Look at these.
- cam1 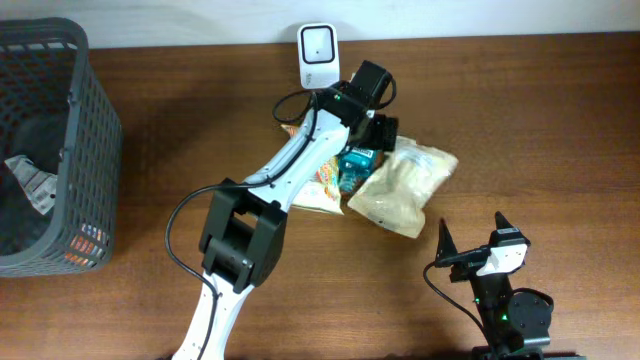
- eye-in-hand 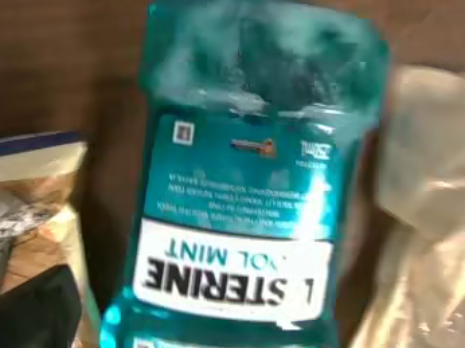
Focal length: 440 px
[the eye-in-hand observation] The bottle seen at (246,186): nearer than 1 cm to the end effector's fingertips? Nope.
